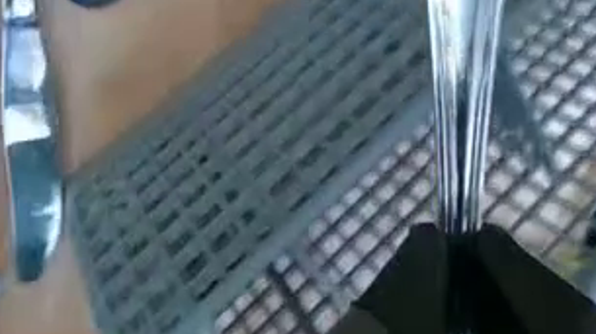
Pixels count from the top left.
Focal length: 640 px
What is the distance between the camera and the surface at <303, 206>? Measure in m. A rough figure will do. About 0.18 meters.
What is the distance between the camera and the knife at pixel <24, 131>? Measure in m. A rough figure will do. About 0.25 meters.
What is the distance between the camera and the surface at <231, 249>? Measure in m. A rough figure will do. About 0.18 meters.
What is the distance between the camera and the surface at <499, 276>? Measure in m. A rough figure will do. About 0.08 meters.
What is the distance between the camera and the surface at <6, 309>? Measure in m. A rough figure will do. About 0.28 meters.
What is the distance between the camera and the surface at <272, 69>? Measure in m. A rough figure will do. About 0.24 meters.
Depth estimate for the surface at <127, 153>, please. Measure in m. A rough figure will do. About 0.26 meters.
